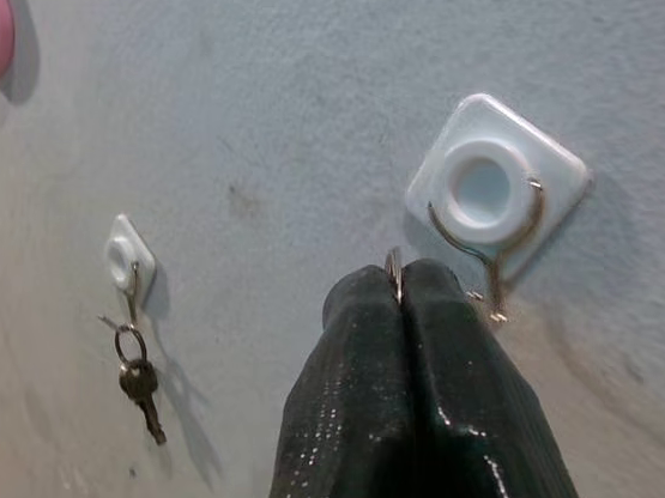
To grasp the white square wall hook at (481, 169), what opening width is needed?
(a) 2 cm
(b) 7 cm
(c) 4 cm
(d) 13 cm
(c) 4 cm
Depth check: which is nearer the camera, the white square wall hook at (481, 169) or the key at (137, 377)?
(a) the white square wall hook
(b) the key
(a) the white square wall hook
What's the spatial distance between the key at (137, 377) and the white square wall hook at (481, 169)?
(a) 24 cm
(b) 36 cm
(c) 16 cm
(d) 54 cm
(a) 24 cm
